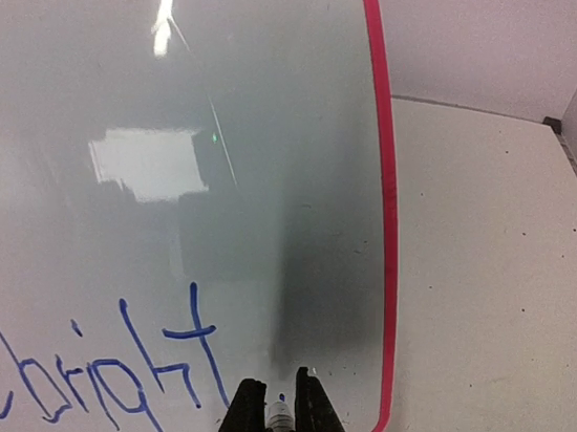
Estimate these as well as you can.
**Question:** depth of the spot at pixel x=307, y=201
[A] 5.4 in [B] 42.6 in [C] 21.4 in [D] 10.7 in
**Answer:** [A]

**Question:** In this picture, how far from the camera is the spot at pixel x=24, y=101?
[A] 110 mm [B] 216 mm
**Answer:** [A]

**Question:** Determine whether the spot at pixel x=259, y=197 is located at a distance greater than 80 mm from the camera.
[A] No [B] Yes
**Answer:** [B]

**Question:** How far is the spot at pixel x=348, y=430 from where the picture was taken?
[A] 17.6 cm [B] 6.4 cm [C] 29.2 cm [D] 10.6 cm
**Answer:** [A]

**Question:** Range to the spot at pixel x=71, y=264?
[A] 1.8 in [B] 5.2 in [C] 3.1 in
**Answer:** [B]

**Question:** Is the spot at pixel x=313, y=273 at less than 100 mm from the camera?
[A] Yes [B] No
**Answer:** [B]

